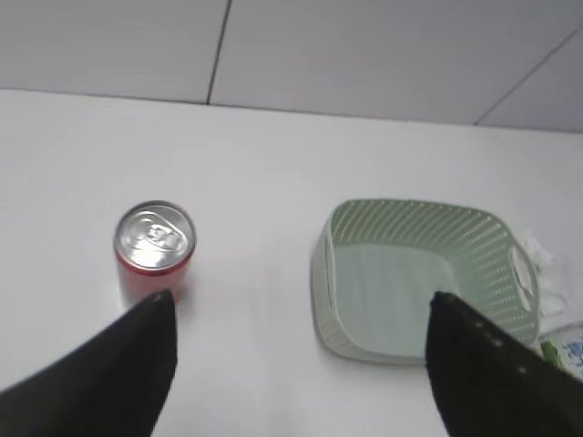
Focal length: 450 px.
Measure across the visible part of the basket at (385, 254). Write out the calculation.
Real size ≈ 22.9 cm
Edge pixels: (312, 281), (536, 281)
Size in pixels = 536 − 312 = 224 px
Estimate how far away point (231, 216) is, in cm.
52.8
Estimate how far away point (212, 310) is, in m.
0.466
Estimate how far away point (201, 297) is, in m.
0.471
